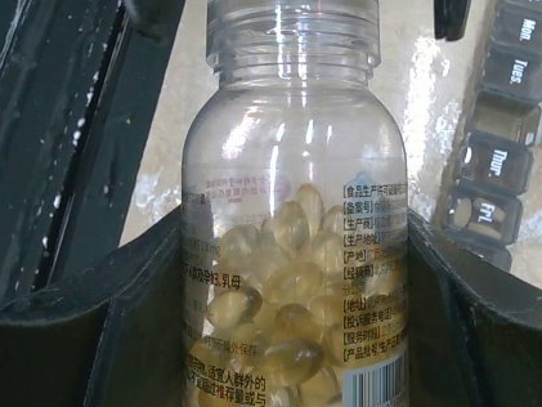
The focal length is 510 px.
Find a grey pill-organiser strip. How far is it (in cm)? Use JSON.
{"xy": [480, 218], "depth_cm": 27.0}
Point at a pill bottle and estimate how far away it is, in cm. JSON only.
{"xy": [295, 187], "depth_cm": 9.8}
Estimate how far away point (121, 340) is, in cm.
7.4
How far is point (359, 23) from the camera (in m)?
0.105
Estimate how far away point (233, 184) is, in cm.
10.0
